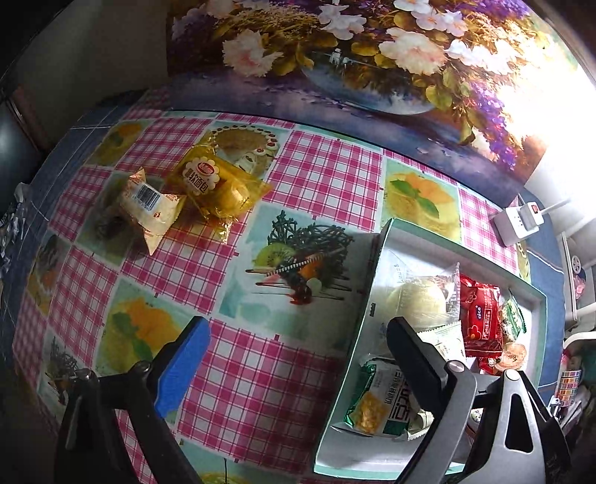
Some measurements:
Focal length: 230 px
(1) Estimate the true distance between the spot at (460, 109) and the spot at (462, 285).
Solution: 21.1 cm
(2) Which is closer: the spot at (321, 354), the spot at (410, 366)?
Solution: The spot at (410, 366)
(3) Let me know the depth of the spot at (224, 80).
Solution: 24.1 cm
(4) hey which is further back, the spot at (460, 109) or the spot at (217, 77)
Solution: The spot at (217, 77)
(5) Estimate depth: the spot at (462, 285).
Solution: 17.5 cm
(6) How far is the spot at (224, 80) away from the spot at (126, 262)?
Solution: 27.1 cm
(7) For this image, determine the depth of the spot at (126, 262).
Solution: 19.7 cm
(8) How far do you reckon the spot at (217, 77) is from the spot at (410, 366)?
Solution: 37.7 cm
